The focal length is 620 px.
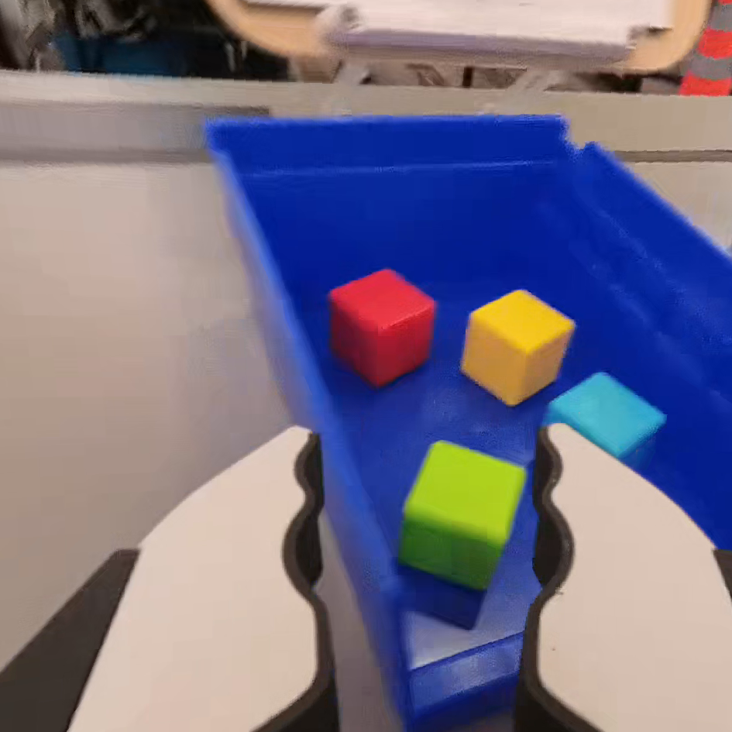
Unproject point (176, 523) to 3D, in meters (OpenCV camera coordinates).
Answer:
(-0.029, 0.025, 0.097)

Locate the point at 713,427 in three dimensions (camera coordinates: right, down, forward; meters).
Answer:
(0.171, 0.031, 0.287)

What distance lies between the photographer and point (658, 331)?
32.0 cm

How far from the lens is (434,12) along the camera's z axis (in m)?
0.41

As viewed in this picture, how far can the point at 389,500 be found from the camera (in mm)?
291

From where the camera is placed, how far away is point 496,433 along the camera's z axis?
329 millimetres

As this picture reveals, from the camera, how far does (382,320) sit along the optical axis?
12.87 inches

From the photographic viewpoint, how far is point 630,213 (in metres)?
0.34

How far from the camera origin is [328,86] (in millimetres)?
705

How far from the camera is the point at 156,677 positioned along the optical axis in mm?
70

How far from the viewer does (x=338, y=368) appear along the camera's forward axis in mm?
363
